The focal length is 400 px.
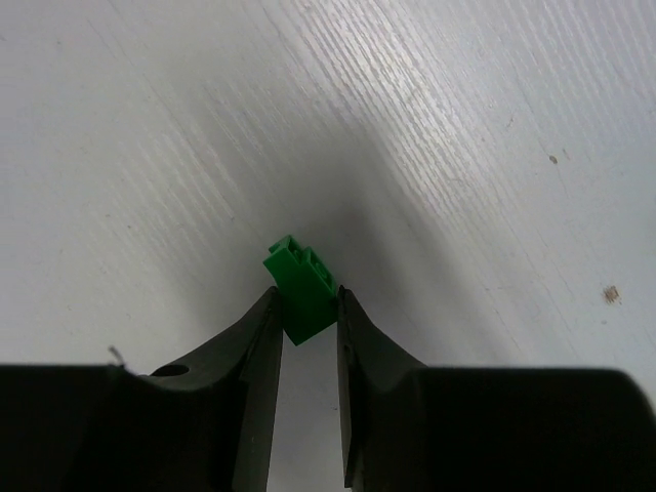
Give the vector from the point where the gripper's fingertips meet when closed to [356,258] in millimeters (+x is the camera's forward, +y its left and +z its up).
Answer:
(-1, -17, 14)

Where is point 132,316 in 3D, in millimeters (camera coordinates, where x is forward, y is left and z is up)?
(161, 79, -26)

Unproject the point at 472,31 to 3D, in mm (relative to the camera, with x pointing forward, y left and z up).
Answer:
(125, -45, 70)

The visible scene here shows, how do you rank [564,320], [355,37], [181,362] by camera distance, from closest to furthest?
[181,362], [355,37], [564,320]

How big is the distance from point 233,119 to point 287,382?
0.343 ft

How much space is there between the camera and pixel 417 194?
0.141 meters

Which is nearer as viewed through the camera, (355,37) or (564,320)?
(355,37)

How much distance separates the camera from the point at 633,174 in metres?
0.134

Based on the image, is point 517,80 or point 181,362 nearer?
point 181,362

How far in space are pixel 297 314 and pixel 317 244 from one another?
0.027 m

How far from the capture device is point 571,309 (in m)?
0.149

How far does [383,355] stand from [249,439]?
40 millimetres

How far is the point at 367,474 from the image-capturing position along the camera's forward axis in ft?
0.245

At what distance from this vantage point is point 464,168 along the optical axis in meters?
0.137

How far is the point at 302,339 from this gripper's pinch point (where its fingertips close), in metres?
0.017

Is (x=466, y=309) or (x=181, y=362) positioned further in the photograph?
(x=466, y=309)

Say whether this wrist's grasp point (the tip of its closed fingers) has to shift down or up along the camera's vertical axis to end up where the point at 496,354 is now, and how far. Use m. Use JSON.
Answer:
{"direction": "down", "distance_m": 0.023}

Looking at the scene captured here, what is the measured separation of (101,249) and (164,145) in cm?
4.9

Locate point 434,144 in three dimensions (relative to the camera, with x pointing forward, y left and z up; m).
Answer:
(0.136, -0.036, 0.037)

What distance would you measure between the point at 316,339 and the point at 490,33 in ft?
0.402

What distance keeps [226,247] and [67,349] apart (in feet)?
0.280

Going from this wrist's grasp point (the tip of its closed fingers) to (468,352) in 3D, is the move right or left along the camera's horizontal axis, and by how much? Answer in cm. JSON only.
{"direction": "right", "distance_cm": 6.1}

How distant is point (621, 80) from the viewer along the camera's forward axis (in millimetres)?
127

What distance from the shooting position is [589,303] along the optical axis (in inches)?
5.83

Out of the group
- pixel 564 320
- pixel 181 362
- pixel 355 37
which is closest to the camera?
pixel 181 362

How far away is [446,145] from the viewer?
13.6cm

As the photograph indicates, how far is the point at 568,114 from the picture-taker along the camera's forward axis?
13.0cm
